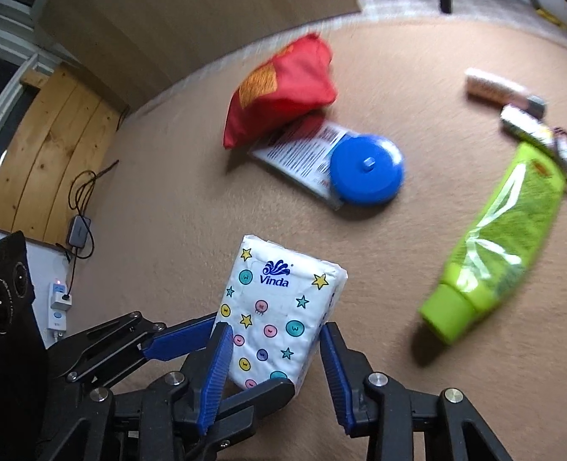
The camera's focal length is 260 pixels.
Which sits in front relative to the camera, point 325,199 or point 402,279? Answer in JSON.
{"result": "point 402,279"}
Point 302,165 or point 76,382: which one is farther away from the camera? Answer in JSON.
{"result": "point 302,165"}
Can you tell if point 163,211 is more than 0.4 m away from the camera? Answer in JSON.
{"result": false}
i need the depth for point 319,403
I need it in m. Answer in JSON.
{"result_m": 0.137}
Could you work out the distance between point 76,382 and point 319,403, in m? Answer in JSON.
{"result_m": 0.145}
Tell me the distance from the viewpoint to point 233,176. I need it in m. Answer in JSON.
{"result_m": 0.241}
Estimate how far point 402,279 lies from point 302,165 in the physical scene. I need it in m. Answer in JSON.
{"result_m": 0.108}
